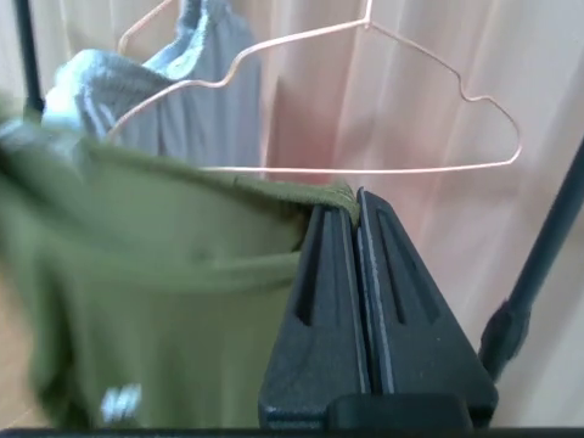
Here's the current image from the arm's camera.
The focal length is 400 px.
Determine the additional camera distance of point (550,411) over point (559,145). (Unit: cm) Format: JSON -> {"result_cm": 17.0}
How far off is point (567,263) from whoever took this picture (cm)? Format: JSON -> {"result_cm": 55.8}
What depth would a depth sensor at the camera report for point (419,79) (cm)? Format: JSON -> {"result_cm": 56.6}
